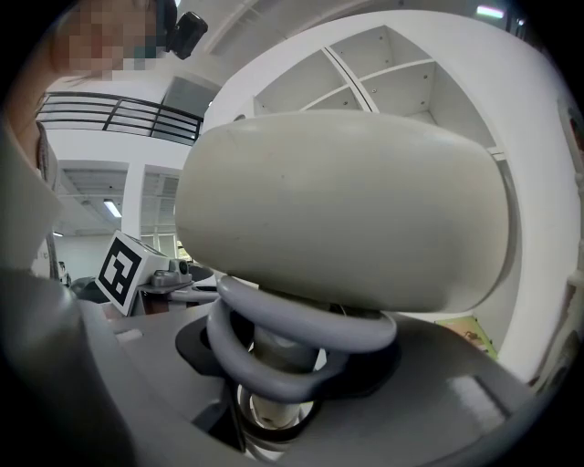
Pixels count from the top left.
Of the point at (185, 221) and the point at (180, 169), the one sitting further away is the point at (180, 169).
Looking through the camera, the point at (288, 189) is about 49 mm away.
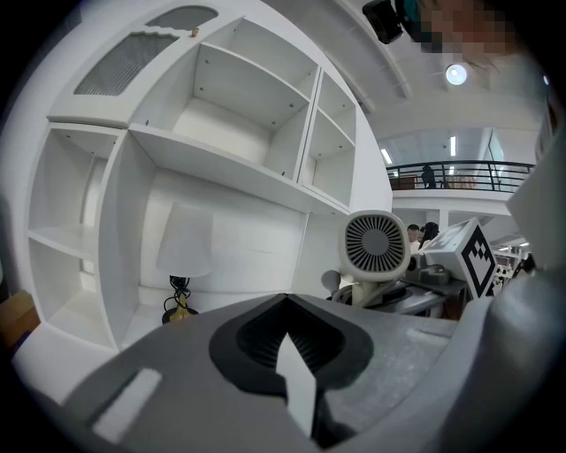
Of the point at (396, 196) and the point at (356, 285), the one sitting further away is the point at (396, 196).
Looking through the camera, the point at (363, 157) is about 1051 mm away.
